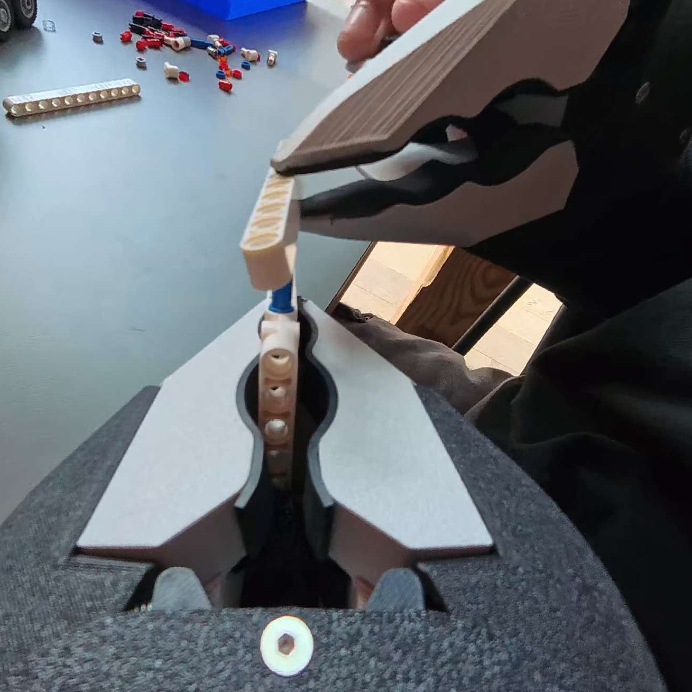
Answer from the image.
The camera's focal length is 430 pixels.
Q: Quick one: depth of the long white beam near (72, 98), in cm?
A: The estimated depth of the long white beam near (72, 98) from the camera is 24.2 centimeters.
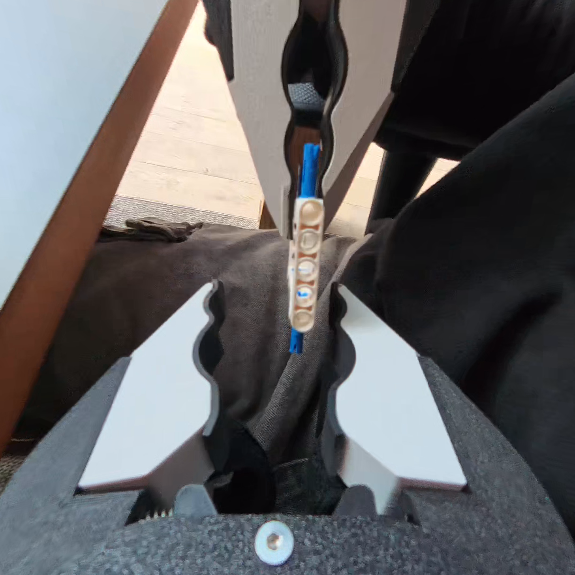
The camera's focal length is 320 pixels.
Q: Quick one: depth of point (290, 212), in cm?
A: The estimated depth of point (290, 212) from the camera is 14.3 centimeters.
